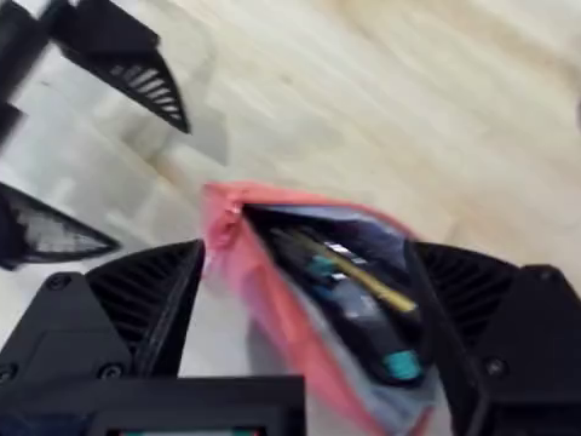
The real-world distance between the bag at pixel [268, 327] and the dark pen at pixel [360, 326] is approximately 6.8 cm.
From where the picture was taken, point [62, 75] is about 44.5 cm away.
The distance from the camera to the dark pen at pixel [360, 326] is 32.7 cm.
Given point [358, 252] and point [226, 113], the farther one from the lens is point [226, 113].
The camera sees the bag at pixel [268, 327] at a depth of 31.8 cm.
The 3D distance between the yellow pen at pixel [372, 285] and point [358, 252] comes to 2.6 cm.
The depth of point [574, 18] is 39.7 cm.
